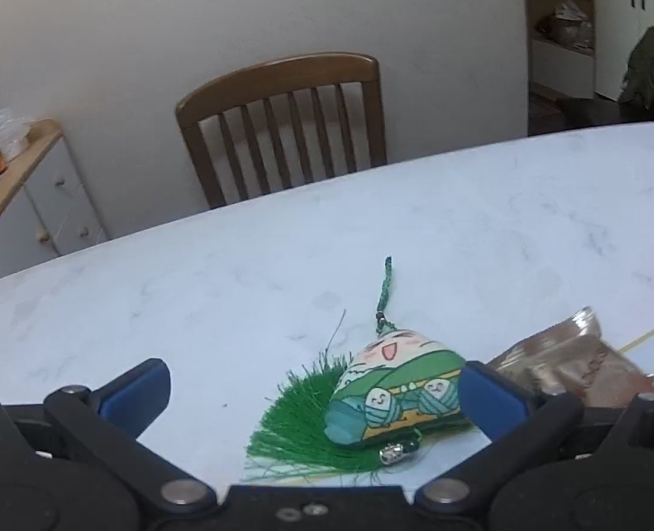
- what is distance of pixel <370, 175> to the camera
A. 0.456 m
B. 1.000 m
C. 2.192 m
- A
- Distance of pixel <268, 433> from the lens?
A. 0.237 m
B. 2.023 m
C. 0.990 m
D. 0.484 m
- A
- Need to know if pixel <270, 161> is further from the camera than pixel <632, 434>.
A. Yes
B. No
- A
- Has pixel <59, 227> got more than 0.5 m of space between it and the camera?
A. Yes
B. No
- A
